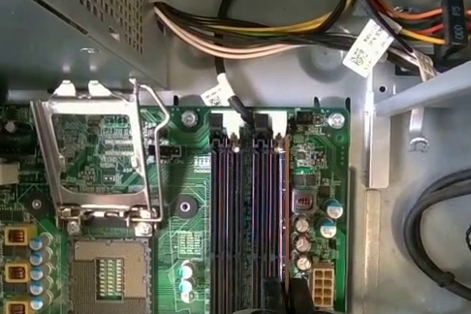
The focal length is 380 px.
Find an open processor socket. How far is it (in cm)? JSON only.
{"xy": [109, 273], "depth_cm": 19.0}
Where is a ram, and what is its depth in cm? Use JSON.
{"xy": [285, 215], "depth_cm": 17.8}
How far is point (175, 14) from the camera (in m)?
0.173
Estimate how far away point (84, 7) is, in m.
0.105
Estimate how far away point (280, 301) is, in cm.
13.7
